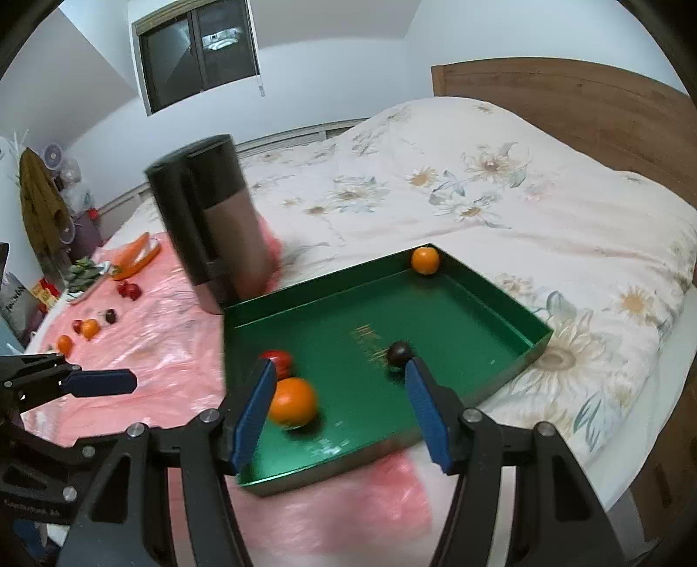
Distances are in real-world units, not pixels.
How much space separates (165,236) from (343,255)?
558 mm

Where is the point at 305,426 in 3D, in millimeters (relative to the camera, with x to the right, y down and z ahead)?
(-30, 112, 205)

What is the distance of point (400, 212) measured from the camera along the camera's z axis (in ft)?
1.65

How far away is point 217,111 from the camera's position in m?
1.49

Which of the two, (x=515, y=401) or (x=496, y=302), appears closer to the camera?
(x=515, y=401)

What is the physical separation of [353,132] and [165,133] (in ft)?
4.97

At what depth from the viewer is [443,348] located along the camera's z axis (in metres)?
0.25

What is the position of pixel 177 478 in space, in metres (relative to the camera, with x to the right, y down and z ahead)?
(-0.141, 0.160, 0.159)

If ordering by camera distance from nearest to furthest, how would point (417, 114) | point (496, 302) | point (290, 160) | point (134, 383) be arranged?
point (134, 383) < point (496, 302) < point (417, 114) < point (290, 160)

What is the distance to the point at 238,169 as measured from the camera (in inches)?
12.12

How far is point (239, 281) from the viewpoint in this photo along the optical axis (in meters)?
0.35

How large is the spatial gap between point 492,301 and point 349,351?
17.6cm

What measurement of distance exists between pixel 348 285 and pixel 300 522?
0.28 meters

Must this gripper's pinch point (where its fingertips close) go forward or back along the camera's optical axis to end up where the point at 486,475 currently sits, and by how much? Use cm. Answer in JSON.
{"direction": "back", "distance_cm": 8.0}

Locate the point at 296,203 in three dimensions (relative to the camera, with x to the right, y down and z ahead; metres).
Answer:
(-0.111, -0.223, 0.634)

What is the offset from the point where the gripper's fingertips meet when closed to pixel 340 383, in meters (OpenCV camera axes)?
(-0.001, 0.047, 0.110)

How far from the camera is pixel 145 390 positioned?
0.801ft

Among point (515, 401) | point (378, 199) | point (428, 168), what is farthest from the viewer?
point (428, 168)

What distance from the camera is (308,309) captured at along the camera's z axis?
0.33 m

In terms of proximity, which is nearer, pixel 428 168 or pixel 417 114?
pixel 428 168

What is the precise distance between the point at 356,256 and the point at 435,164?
41.3 cm

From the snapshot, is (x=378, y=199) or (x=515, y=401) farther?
(x=378, y=199)

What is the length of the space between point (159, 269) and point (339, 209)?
419 millimetres

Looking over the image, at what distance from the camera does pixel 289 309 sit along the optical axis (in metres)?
0.34

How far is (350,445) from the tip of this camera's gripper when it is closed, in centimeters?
10.0

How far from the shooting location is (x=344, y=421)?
0.673 feet

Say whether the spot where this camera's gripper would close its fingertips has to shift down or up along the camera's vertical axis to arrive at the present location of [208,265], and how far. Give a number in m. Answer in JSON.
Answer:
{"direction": "up", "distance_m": 0.067}
